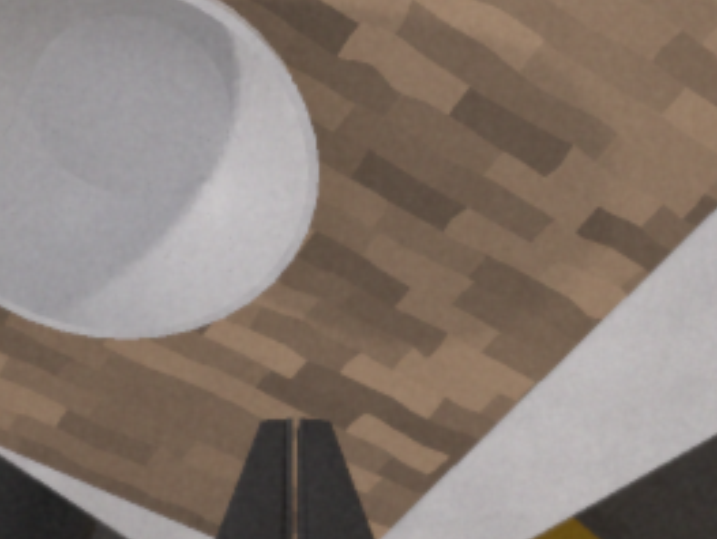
distance camera to the bowl near (104,151): 27.8 cm
the point at (685,319) depth estimate: 33.4 cm
the point at (312,366) distance from lens: 34.0 cm
distance from the bowl near (104,151) to the point at (301,393): 12.1 cm
spatial distance the point at (451,80) to the point at (685,319): 12.8 cm
